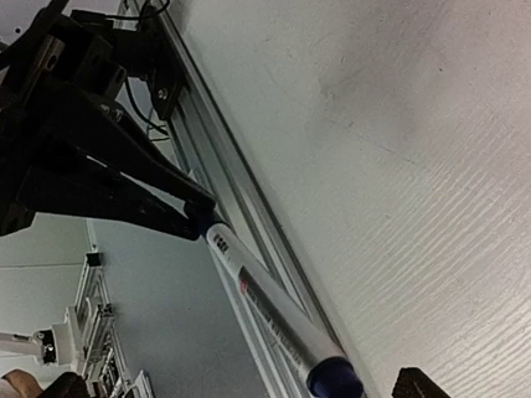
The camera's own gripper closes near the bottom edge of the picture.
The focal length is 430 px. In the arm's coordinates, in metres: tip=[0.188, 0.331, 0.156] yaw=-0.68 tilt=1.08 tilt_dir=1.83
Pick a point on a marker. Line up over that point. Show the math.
Marker: at (269, 309)
Where the gripper would land: (511, 292)
Offset right in the image: about -0.007 m
Offset up in the image: about 0.019 m (measured in the arm's xy plane; from this camera angle, the point appears below the landing spot)
Image right, in the arm's axes = (cos(yaw), sin(yaw)) = (cos(-0.68), sin(-0.68)) = (0.778, -0.629)
Image up, in the arm's axes = (-sin(yaw), cos(yaw)) = (0.629, 0.778)
Move = offset right * image right + offset up * image up = -0.007 * (0.778, -0.629) + 0.019 * (0.629, 0.778) = (0.007, 0.019) m
Goal = tip + move = (0.188, 0.331) + (0.007, 0.019) = (0.195, 0.350) m
Length of the move = sqrt(0.007^2 + 0.019^2) = 0.02025 m
Lined up to begin with (within 0.02 m)? 0.02025 >= 0.02, so no
